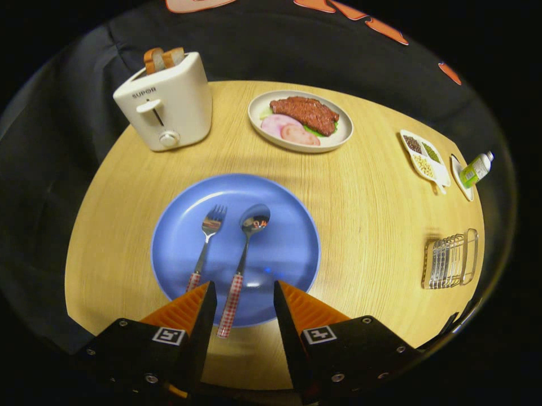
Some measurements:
The point at x=355, y=124: how much farther than the plate at x=291, y=225?
(A) 2.5 inches
(B) 1.3 inches
(C) 4.8 inches
(C)
Looking at this photo, what's the depth of the point at x=136, y=145?
(A) 12.0 inches
(B) 18.5 inches
(C) 28.6 inches
(D) 7.8 inches
(A)
The spoon at x=243, y=256 or the point at x=215, y=79: which one is nearer the camera?
(A) the spoon at x=243, y=256
(B) the point at x=215, y=79
(A)
please estimate depth for the point at x=287, y=107
(A) 8.8 inches
(B) 12.9 inches
(C) 6.0 inches
(B)
Where along the depth axis is the point at x=126, y=316, counting from the camera?
(A) 9.8 inches
(B) 6.4 inches
(C) 15.1 inches
(D) 4.2 inches
(B)
From the camera's point of view, is the point at x=234, y=145 more than 6.4 inches away?
(A) No
(B) Yes
(B)
